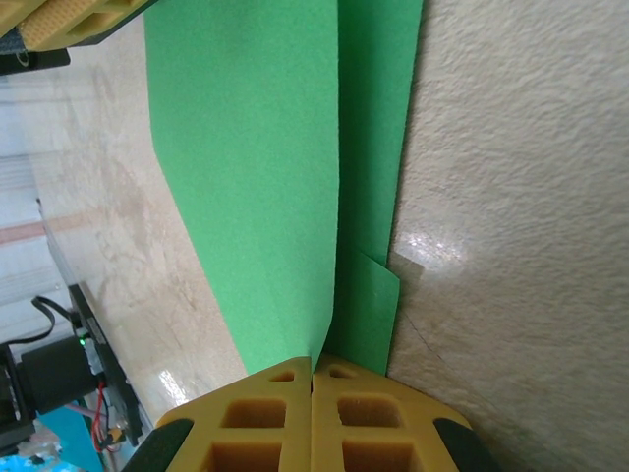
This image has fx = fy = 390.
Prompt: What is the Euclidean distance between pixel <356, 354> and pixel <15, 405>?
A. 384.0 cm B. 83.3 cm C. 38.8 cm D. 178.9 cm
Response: C

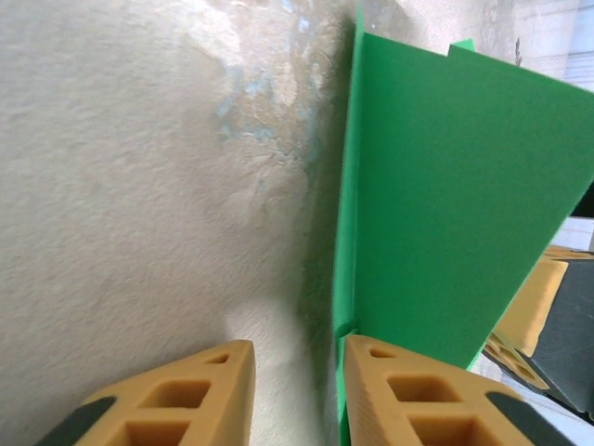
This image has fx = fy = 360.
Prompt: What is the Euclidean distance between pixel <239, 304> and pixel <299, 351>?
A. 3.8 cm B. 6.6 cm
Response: A

